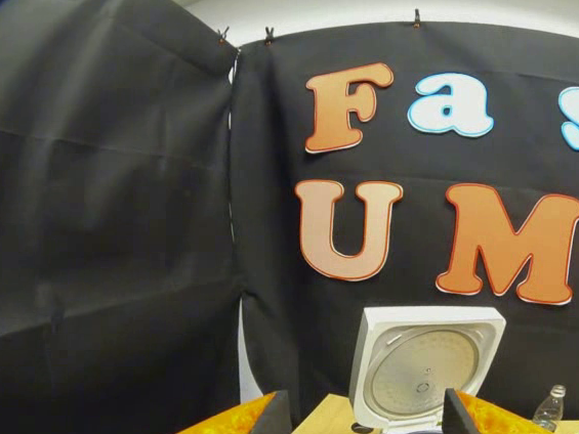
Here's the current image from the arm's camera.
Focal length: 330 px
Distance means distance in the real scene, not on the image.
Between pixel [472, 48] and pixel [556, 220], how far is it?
Straight line: 63.2 centimetres.
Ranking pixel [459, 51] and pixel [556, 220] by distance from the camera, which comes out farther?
Pixel [459, 51], it's more distant.
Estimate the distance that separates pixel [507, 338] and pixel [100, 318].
It's about 93.0 centimetres.
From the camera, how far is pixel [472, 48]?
It's 75.6 centimetres away.
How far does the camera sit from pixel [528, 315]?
I'd say 58.5 centimetres.
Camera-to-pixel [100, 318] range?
Pixel [100, 318] sits about 58.4 centimetres away.
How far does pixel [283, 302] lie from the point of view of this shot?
It's about 96.8 centimetres away.
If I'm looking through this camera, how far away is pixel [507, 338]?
59.7 centimetres, roughly.
